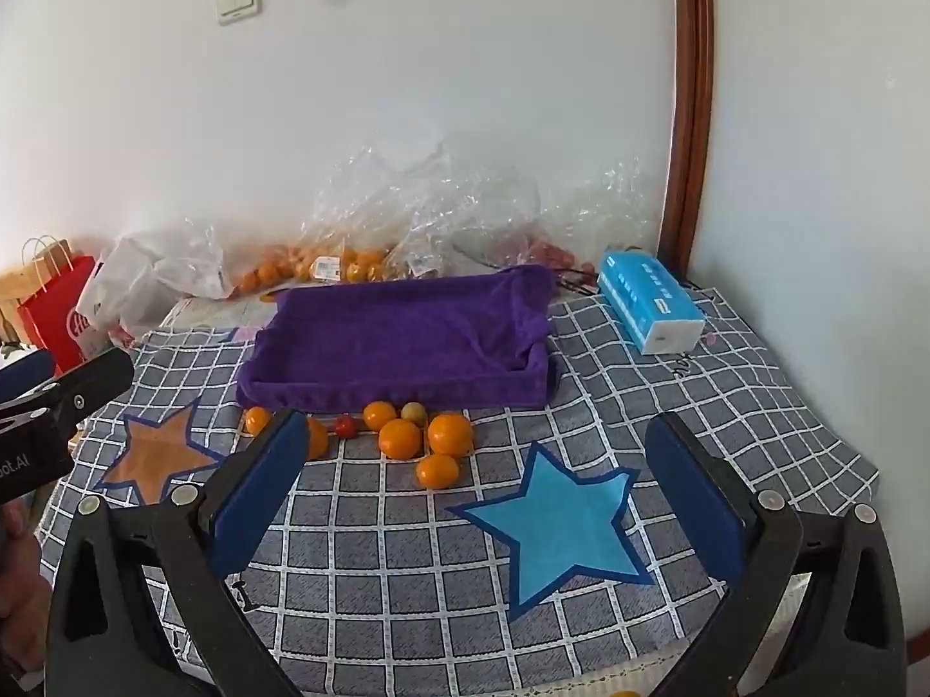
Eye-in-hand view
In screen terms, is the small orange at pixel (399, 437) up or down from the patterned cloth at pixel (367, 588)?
up
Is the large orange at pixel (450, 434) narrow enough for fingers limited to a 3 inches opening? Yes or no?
yes
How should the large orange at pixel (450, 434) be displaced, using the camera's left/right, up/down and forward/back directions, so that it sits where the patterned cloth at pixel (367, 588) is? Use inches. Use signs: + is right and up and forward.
[-2.3, -4.0, -4.0]
